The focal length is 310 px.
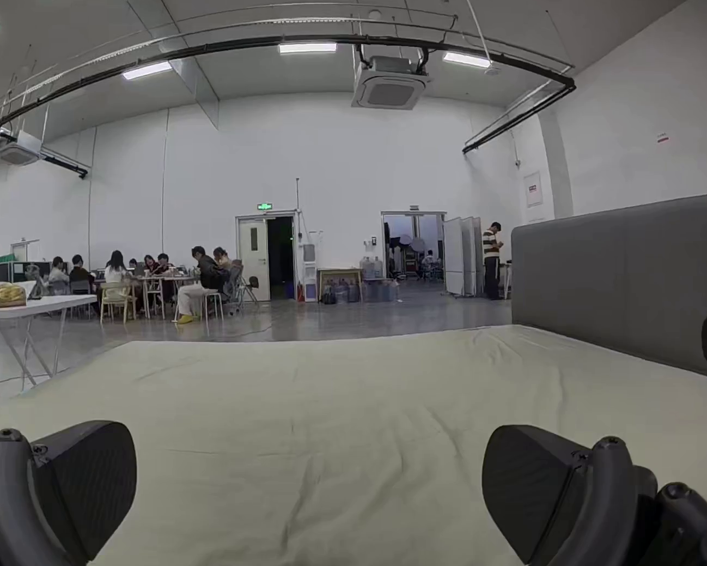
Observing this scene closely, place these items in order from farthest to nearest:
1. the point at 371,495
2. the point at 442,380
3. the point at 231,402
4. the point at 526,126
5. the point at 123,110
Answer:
the point at 526,126 → the point at 123,110 → the point at 442,380 → the point at 231,402 → the point at 371,495

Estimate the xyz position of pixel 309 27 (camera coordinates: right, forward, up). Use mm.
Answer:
(-646, 4379, 4691)

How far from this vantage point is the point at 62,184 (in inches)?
235.08

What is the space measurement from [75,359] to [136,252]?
5.394 m

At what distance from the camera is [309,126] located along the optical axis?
279.86 inches

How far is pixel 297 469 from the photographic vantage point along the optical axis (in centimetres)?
45.3

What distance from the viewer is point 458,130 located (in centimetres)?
768.9

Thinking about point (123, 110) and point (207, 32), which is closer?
point (207, 32)

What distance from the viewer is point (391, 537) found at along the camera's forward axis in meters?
0.305

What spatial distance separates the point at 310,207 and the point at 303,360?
6569mm

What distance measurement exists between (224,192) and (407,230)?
4799 millimetres

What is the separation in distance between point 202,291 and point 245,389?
13.642 ft

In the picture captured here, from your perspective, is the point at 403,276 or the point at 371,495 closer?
the point at 371,495

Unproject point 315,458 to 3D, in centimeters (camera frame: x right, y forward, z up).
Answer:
(-5.9, 48.8, -31.1)

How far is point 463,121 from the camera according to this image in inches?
302.79

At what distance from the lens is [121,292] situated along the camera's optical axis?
4191 mm

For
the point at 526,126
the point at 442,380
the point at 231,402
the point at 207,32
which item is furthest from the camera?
the point at 526,126

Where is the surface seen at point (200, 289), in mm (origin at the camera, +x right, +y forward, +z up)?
(-2371, 4422, -114)

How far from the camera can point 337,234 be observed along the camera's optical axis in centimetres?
737.7

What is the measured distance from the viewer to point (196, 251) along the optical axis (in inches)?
182.23

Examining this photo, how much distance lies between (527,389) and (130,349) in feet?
4.839

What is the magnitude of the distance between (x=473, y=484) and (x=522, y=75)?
348.33 inches

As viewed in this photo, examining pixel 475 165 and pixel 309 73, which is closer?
pixel 309 73
